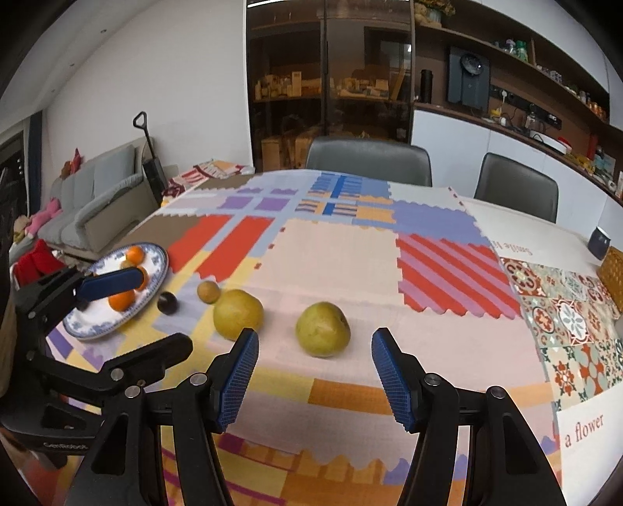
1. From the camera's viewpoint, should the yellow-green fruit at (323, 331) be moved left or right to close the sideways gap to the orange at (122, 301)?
Left
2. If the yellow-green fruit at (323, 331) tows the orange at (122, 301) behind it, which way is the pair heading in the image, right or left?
Right
